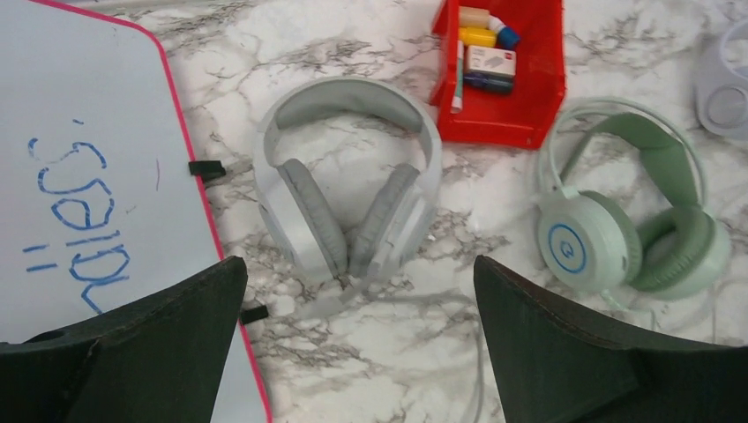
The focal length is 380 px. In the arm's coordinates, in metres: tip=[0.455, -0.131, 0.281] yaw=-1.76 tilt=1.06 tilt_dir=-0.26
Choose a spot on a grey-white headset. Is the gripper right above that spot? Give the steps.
Grey-white headset: at (304, 229)
Where the gripper would land: (342, 276)
Offset right in the image ≈ -0.031 m
Offset up in the image ≈ 0.037 m
Image right, in the arm's axes = (cos(yaw), sin(yaw)) = (cos(-1.76), sin(-1.76)) = (-0.188, -0.982)
Image up, in the arm's axes = (-sin(yaw), cos(yaw)) = (0.982, -0.188)
Move = offset right · image right + offset up · image up = -0.031 · (-0.188, -0.982) + 0.037 · (0.982, -0.188) = (0.042, 0.023) m
Goal = tip + move = (0.455, -0.131) + (0.042, 0.023) = (0.497, -0.108) m
Length of the move = √(0.042² + 0.023²) = 0.048 m
Lined up (within 0.02 m)? 0.048 ≥ 0.02, so no
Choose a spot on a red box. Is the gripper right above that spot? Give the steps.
Red box: at (536, 18)
Where the gripper would land: (342, 276)
Offset right in the image ≈ 0.212 m
Offset up in the image ≈ 0.282 m
Image right, in the arm's axes = (cos(yaw), sin(yaw)) = (cos(-1.76), sin(-1.76)) = (-0.188, -0.982)
Image up, in the arm's axes = (-sin(yaw), cos(yaw)) = (0.982, -0.188)
Move = offset right · image right + offset up · image up = 0.212 · (-0.188, -0.982) + 0.282 · (0.982, -0.188) = (0.237, -0.261) m
Goal = tip + move = (0.455, -0.131) + (0.237, -0.261) = (0.692, -0.392) m
Length of the move = √(0.237² + (-0.261)²) = 0.353 m
Lined up (within 0.02 m)? 0.353 ≥ 0.02, so no
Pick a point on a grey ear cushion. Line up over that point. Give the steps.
Grey ear cushion: at (380, 213)
Where the gripper would land: (342, 276)
Offset right in the image ≈ 0.031 m
Offset up in the image ≈ 0.052 m
Image right, in the arm's axes = (cos(yaw), sin(yaw)) = (cos(-1.76), sin(-1.76)) = (-0.188, -0.982)
Image up, in the arm's axes = (-sin(yaw), cos(yaw)) = (0.982, -0.188)
Move = offset right · image right + offset up · image up = 0.031 · (-0.188, -0.982) + 0.052 · (0.982, -0.188) = (0.045, -0.040) m
Goal = tip + move = (0.455, -0.131) + (0.045, -0.040) = (0.500, -0.171) m
Length of the move = √(0.045² + (-0.040)²) = 0.060 m
Lined up to begin with (within 0.02 m)? 0.060 ≥ 0.02, so no
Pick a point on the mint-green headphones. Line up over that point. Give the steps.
Mint-green headphones: at (595, 247)
Where the gripper would land: (342, 276)
Offset right in the image ≈ 0.228 m
Offset up in the image ≈ 0.024 m
Image right, in the arm's axes = (cos(yaw), sin(yaw)) = (cos(-1.76), sin(-1.76)) = (-0.188, -0.982)
Image up, in the arm's axes = (-sin(yaw), cos(yaw)) = (0.982, -0.188)
Move = offset right · image right + offset up · image up = 0.228 · (-0.188, -0.982) + 0.024 · (0.982, -0.188) = (-0.019, -0.228) m
Goal = tip + move = (0.455, -0.131) + (-0.019, -0.228) = (0.436, -0.359) m
Length of the move = √((-0.019)² + (-0.228)²) = 0.229 m
Lined up to begin with (within 0.02 m)? 0.229 ≥ 0.02, so no
